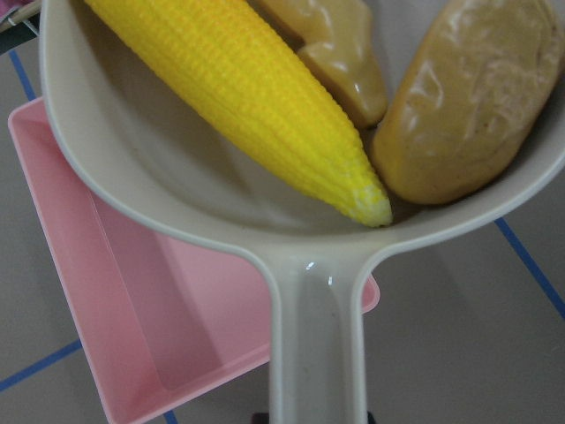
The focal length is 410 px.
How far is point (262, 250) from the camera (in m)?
0.133
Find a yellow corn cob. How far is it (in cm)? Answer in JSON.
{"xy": [248, 98], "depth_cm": 15.1}
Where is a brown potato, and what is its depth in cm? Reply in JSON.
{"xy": [468, 98], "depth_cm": 13.0}
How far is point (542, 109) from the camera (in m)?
0.141
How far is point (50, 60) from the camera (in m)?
0.158
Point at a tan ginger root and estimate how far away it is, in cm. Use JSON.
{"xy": [340, 49], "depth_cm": 16.1}
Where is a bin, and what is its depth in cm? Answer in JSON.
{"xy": [80, 266], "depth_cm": 42.2}
